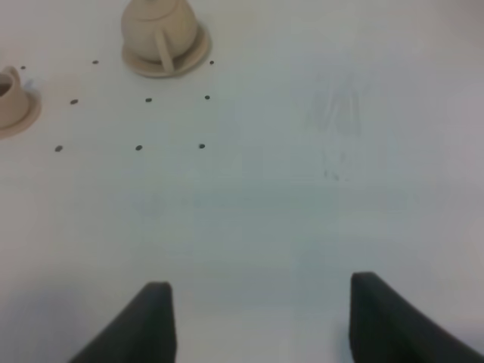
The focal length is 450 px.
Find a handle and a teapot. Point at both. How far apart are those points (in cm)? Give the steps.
Handle: pixel (167, 62), depth ≈ 53.8 cm
Teapot: pixel (159, 28), depth ≈ 51.1 cm
Difference in the image plane ≈ 3.1 cm
Depth difference = 53.8 - 51.1 = 2.7 cm
Total distance = sqrt(difference in the image plane^2 + depth difference^2) = sqrt(3.1^2 + 2.7^2) = 4.1 cm
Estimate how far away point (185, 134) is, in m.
0.499
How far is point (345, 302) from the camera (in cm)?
35.1
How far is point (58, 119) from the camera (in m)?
0.547
